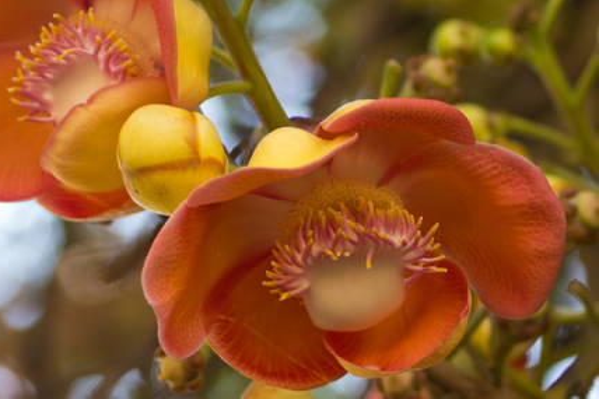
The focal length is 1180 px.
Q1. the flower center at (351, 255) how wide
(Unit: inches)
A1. 1.4 in.

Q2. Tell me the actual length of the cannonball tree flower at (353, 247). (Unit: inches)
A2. 3.3 in.

